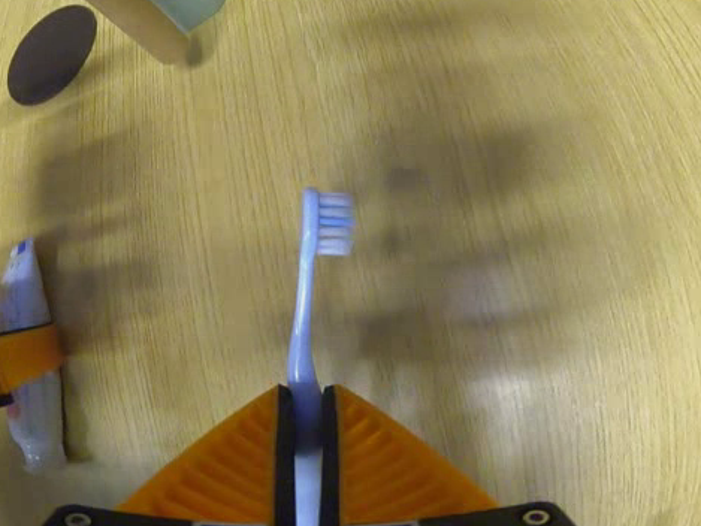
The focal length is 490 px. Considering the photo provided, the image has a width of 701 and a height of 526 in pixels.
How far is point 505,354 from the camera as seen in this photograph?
0.623 feet

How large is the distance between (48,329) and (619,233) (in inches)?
11.42

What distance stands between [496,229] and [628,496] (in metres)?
0.160

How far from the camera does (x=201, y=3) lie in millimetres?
225

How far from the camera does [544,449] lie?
0.182 metres

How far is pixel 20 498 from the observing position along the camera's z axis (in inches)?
9.23

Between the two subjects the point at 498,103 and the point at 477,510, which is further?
the point at 498,103

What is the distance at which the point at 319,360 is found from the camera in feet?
0.676

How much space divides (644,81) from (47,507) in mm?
441

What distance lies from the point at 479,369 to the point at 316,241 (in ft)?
0.310

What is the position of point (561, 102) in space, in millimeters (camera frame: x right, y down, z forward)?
(99, -79, 195)

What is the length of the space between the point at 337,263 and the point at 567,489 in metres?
0.159

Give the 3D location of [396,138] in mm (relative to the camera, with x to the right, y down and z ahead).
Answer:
(22, -63, 209)

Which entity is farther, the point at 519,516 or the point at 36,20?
the point at 36,20

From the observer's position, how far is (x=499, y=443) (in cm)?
18.6

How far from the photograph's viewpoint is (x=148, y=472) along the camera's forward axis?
21.8 centimetres

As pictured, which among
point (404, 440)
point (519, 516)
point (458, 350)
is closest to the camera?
point (519, 516)

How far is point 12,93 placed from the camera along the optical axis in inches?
10.61

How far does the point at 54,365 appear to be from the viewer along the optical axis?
0.738 ft

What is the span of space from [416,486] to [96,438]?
206mm

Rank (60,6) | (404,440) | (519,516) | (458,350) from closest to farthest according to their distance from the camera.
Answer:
1. (519,516)
2. (404,440)
3. (458,350)
4. (60,6)

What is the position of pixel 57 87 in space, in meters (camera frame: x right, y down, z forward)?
(-0.198, -0.130, 0.260)
